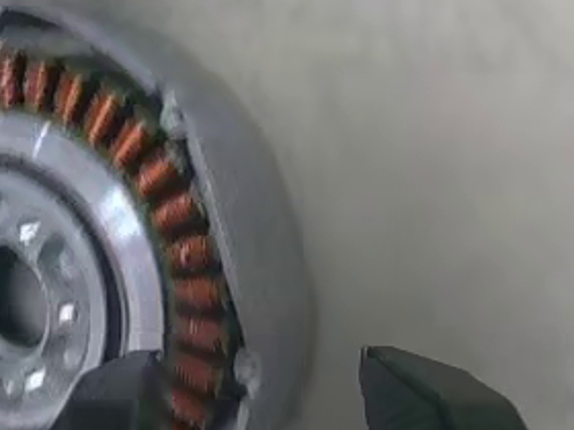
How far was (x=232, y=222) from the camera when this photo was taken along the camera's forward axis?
11.2 centimetres

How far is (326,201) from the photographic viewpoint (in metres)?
0.120

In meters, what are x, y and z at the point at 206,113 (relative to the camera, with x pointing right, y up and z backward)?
(-0.012, 0.014, -0.117)

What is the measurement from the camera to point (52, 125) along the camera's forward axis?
11.9 cm

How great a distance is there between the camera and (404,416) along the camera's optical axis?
0.320ft

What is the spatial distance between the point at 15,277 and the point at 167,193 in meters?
0.038

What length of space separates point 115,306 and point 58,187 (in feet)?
0.065

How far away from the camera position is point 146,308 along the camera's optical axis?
116 mm

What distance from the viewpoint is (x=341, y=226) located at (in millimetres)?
119

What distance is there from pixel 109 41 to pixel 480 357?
0.069 metres

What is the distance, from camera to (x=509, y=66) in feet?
0.364

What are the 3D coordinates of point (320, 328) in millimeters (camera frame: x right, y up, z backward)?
(5, -17, -123)

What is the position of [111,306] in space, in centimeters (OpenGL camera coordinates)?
(-2.6, -1.4, -11.8)

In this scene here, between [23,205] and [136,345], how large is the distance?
0.028 m

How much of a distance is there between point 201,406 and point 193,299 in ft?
0.052

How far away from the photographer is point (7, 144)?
121 millimetres

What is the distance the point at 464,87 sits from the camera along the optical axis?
113 mm
